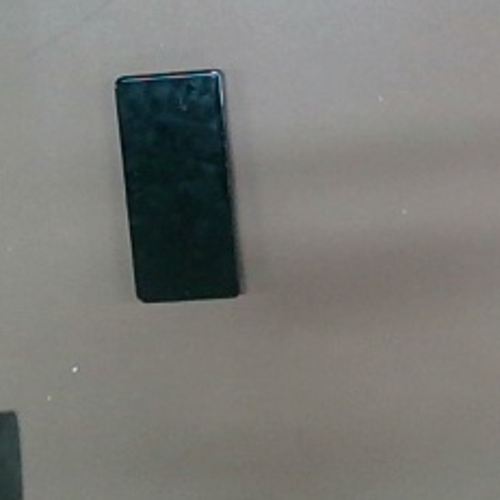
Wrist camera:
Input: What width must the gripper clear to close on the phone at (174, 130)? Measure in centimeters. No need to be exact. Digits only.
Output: 7
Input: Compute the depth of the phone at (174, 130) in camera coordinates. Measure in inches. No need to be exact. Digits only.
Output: 22
